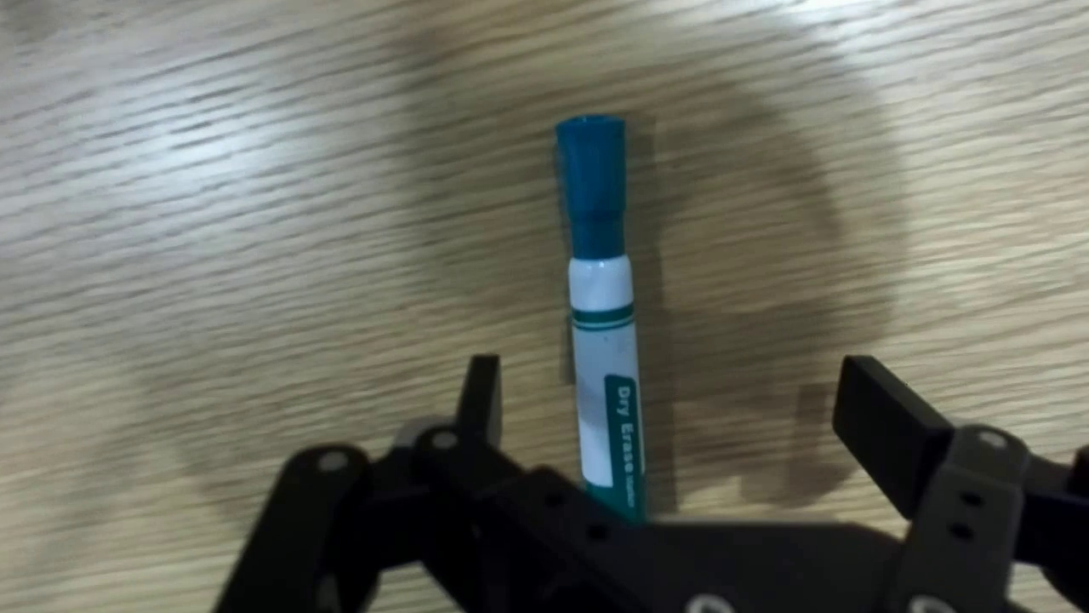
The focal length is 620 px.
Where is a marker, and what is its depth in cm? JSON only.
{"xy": [591, 133], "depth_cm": 15.1}
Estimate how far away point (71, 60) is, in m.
0.171
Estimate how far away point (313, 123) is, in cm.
17.2
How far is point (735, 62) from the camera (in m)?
0.160
